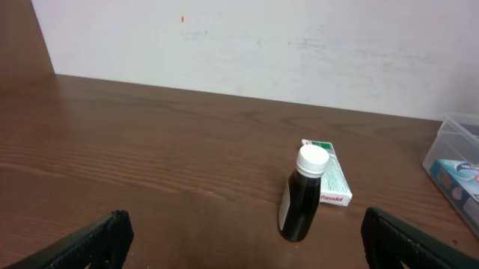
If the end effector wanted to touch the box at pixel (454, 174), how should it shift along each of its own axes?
right 31.8 cm; down 13.9 cm; forward 22.7 cm
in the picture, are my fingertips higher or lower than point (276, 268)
higher
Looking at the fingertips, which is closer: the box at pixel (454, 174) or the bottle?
bottle
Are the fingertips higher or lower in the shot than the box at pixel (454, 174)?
lower
